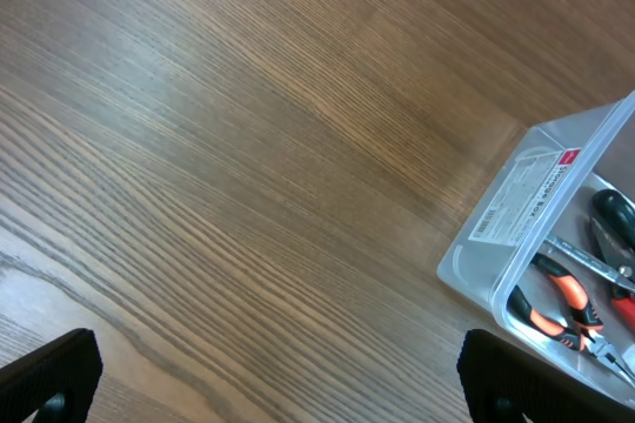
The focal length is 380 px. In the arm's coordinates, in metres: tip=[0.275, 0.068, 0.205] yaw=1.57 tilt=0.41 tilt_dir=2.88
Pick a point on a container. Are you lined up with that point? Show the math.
Container: at (589, 152)
Going straight down, the gripper lands at: (250, 237)
Offset right in the picture: about 0.204 m
Offset up in the picture: about 0.064 m
Picture right, in the arm's axes = (cos(yaw), sin(yaw)) = (cos(1.57), sin(1.57)) = (0.001, 1.000)
Picture up, in the arm's axes = (-sin(yaw), cos(yaw)) = (-1.000, 0.001)
Move = offset right * picture right + offset up * picture up = 0.204 * (0.001, 1.000) + 0.064 * (-1.000, 0.001) = (-0.064, 0.204) m
Target = tip + move = (0.275, 0.068) + (-0.064, 0.204) = (0.211, 0.272) m
Length of the move = sqrt((-0.064)^2 + 0.204^2) = 0.214 m
Lined up (within 0.02 m)? 0.214 >= 0.02, so no
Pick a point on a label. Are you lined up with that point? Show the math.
Label: at (539, 170)
Going straight down, the gripper lands at: (250, 237)
Offset right in the picture: about 0.205 m
Offset up in the picture: about 0.054 m
Picture right, in the arm's axes = (cos(yaw), sin(yaw)) = (cos(1.57), sin(1.57)) = (0.001, 1.000)
Picture up, in the arm's axes = (-sin(yaw), cos(yaw)) = (-1.000, 0.001)
Move = offset right * picture right + offset up * picture up = 0.205 * (0.001, 1.000) + 0.054 * (-1.000, 0.001) = (-0.054, 0.205) m
Target = tip + move = (0.275, 0.068) + (-0.054, 0.205) = (0.221, 0.273) m
Length of the move = sqrt((-0.054)^2 + 0.205^2) = 0.212 m
Lined up (within 0.02 m)? 0.212 >= 0.02, so no
